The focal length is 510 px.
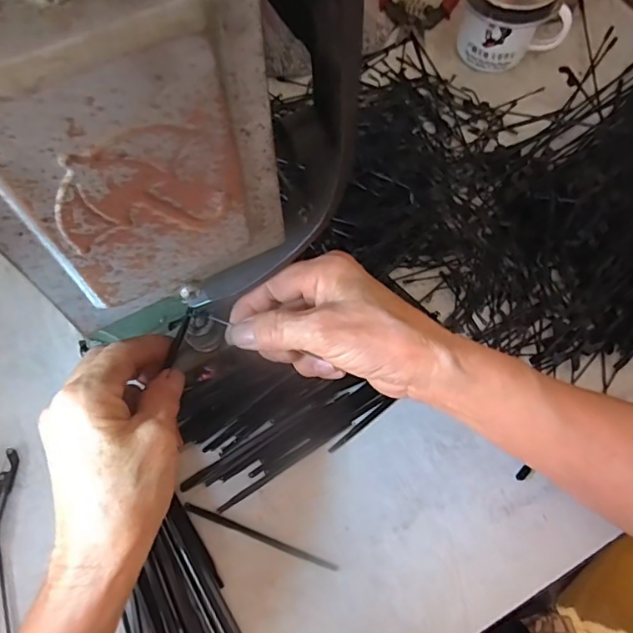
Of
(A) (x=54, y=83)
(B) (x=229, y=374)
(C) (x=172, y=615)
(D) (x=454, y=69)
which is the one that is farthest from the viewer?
(D) (x=454, y=69)

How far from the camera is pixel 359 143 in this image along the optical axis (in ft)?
1.331

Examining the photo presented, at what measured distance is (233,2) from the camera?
12.9cm

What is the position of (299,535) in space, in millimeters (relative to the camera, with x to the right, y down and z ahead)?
(-10, 135, 307)

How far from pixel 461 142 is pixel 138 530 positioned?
37.2cm

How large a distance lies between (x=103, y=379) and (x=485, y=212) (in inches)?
11.90

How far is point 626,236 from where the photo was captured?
36.9cm

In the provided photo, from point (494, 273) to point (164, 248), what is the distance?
274mm

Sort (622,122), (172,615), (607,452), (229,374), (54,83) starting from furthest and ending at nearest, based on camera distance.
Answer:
(622,122) → (229,374) → (172,615) → (607,452) → (54,83)

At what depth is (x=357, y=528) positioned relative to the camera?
30.6cm

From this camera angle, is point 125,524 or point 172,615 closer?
point 125,524

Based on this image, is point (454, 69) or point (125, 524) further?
point (454, 69)

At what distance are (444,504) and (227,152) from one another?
24.8 centimetres

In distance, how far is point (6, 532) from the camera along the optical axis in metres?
0.308

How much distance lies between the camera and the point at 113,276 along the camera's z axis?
0.176 meters

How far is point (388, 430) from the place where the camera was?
12.78 inches

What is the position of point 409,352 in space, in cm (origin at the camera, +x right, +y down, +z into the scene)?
(4.6, 1.8, 25.2)

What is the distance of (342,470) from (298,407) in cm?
4.9

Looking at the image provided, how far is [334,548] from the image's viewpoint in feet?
0.993

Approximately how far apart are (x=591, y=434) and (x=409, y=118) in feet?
0.985

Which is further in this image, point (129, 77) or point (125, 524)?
point (125, 524)

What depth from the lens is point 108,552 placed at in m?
0.206

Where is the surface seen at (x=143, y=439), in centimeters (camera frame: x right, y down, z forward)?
(-7.7, 5.5, 22.7)
